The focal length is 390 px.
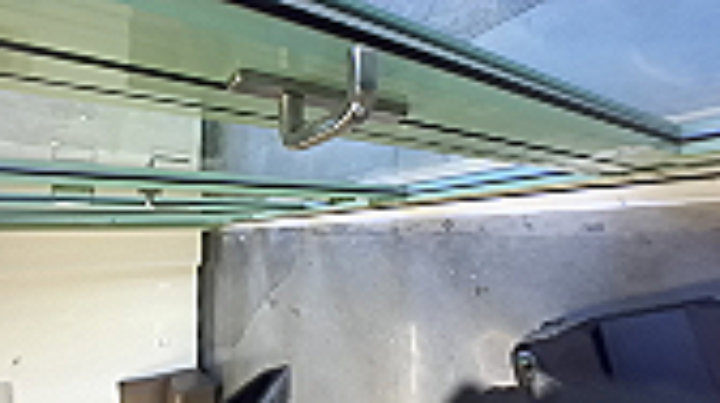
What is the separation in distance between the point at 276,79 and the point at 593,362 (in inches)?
36.53

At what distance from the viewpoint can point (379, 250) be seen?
1.94 meters

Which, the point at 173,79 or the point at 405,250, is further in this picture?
the point at 405,250

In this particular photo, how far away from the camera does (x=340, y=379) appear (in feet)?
7.12

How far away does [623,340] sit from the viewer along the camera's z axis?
0.85 metres

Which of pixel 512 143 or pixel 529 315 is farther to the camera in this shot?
pixel 529 315

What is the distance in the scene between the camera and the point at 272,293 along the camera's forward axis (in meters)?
2.98

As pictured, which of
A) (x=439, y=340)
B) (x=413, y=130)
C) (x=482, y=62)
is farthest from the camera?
(x=439, y=340)

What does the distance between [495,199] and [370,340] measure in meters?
1.01

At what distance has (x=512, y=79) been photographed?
0.44m

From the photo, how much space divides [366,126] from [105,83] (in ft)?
0.93

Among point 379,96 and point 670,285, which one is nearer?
point 379,96

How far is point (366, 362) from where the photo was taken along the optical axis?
6.507 feet

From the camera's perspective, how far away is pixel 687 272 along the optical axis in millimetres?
943

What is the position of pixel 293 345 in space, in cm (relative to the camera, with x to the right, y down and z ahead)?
(-44.7, 98.4, 266.3)

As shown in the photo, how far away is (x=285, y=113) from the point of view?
1.161 feet

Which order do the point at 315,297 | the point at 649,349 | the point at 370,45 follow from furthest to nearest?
1. the point at 315,297
2. the point at 649,349
3. the point at 370,45

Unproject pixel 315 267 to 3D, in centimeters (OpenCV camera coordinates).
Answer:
(-27.6, 41.8, 245.5)

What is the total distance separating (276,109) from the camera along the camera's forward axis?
408 millimetres

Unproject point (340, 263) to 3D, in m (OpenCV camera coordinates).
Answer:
(-0.103, 0.353, 2.217)

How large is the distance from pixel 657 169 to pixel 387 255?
116.8 cm

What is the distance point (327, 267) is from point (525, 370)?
1.52m

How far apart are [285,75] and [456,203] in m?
1.30
